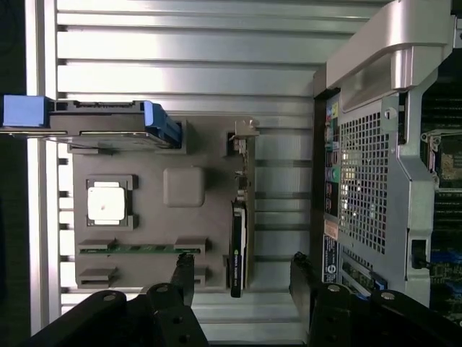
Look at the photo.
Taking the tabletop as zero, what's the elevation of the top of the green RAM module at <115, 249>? Its top is 32 millimetres up.
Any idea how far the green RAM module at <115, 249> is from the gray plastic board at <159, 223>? Close to 56 millimetres.
